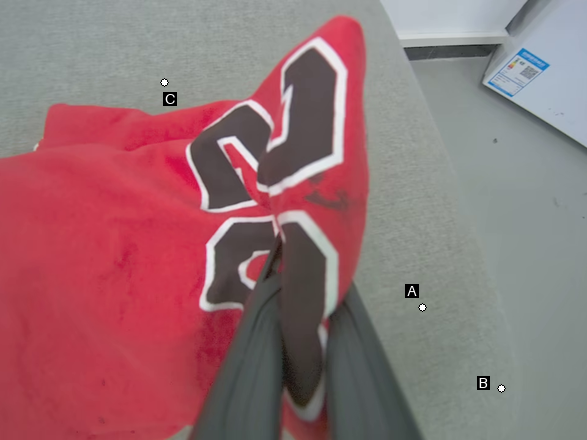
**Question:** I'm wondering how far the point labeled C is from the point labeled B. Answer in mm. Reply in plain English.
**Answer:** It's about 293mm.

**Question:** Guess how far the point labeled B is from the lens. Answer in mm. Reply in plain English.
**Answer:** Close to 171mm.

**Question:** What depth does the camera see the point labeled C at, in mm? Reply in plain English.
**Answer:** It's roughly 210mm from the lens.

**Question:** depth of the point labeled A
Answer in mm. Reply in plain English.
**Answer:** Somewhere near 182mm.

